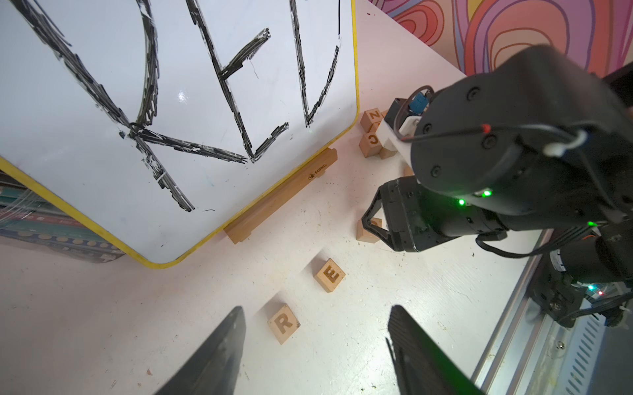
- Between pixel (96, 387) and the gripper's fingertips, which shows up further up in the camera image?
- the gripper's fingertips
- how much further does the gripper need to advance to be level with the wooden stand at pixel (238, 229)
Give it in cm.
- 16.6 cm
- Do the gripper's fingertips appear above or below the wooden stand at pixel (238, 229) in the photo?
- below
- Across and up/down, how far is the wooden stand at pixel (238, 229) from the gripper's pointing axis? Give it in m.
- 0.098 m to the left, 0.075 m down
